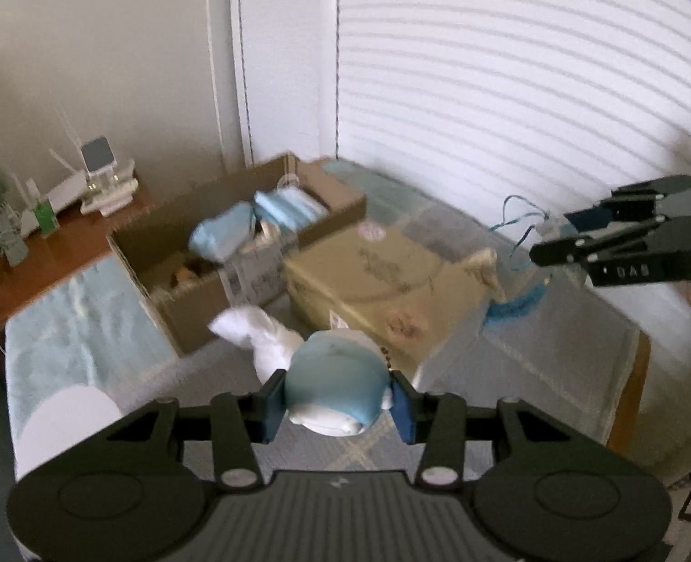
Q1. Find the distance between the spot at pixel x=603, y=140 and the camera. (Unit: centimeters) Reply in plain English.
A1. Measured from the camera, the spot at pixel x=603, y=140 is 25.2 centimeters away.

Q2. Find the distance between the blue-and-white plush toy at x=338, y=382 and the camera. (Unit: centimeters) Reply in plain English.
A2. Measured from the camera, the blue-and-white plush toy at x=338, y=382 is 12.8 centimeters away.

Q3. Find the distance between the spot at pixel x=517, y=160 and the camera. (Unit: centimeters) Reply in plain English.
A3. Measured from the camera, the spot at pixel x=517, y=160 is 34.7 centimeters away.

Q4. Find the distance between the spot at pixel x=466, y=286 and the camera. (Unit: centimeters) Reply in plain English.
A4. Measured from the camera, the spot at pixel x=466, y=286 is 24.0 centimeters away.

Q5. Find the distance between the spot at pixel x=521, y=263 and the camera. (Unit: centimeters) Reply in plain English.
A5. Measured from the camera, the spot at pixel x=521, y=263 is 35.4 centimeters away.

Q6. Find the distance between the spot at pixel x=577, y=192 and the camera. (Unit: centimeters) Reply in plain English.
A6. Measured from the camera, the spot at pixel x=577, y=192 is 30.4 centimeters away.

